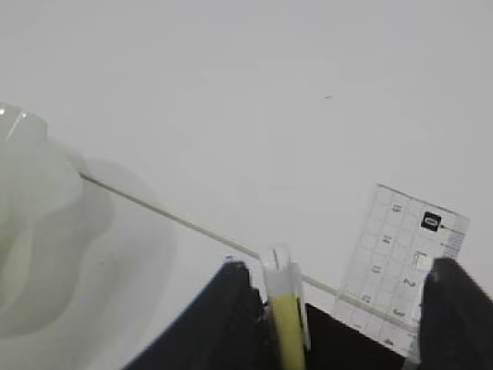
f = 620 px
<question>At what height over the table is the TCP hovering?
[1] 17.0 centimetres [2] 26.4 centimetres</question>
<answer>1</answer>
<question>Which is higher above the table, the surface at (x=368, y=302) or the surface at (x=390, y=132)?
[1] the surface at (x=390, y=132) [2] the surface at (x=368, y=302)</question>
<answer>2</answer>
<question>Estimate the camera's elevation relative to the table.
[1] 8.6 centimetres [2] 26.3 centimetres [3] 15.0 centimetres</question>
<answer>2</answer>
